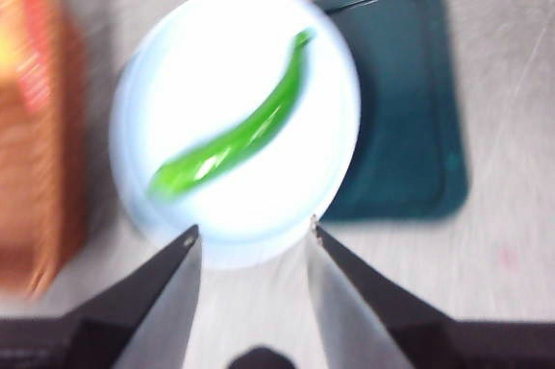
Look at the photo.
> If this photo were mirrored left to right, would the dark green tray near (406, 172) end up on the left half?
yes
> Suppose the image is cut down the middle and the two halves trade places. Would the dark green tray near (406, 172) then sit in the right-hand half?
no
